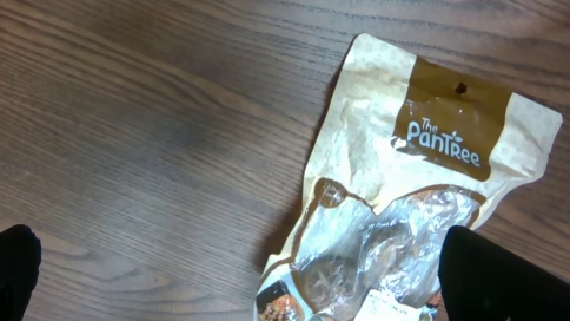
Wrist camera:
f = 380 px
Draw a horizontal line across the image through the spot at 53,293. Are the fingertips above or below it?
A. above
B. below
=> A. above
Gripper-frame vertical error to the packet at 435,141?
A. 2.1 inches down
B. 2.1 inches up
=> A. 2.1 inches down
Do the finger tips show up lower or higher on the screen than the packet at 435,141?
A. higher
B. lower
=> B. lower
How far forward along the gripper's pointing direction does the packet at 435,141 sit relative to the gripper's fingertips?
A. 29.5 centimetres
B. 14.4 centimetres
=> B. 14.4 centimetres
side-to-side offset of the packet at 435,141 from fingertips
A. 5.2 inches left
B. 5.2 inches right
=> B. 5.2 inches right
